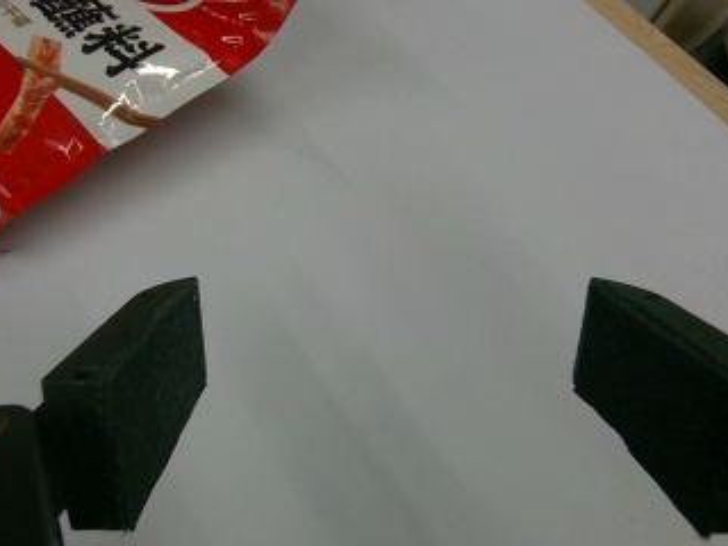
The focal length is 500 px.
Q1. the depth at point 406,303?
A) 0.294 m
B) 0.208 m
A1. B

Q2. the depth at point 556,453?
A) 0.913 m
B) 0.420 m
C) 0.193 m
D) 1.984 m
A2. C

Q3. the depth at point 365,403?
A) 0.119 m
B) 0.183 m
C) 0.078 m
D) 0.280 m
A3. B

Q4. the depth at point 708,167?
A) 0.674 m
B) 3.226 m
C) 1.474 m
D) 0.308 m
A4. D

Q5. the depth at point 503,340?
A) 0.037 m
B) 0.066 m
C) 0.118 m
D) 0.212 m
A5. D

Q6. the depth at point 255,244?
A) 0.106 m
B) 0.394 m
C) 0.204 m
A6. C

